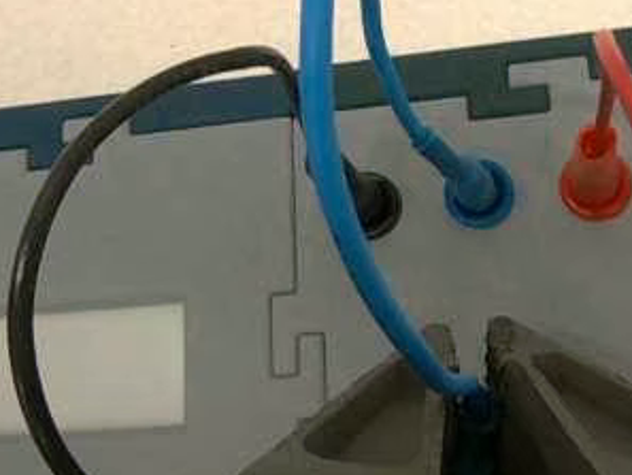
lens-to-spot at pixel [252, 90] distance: 19.5 cm
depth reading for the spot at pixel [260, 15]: 29.7 cm
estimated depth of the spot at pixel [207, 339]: 18.9 cm
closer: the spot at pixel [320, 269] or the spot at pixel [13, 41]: the spot at pixel [320, 269]
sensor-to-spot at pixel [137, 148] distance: 20.0 cm
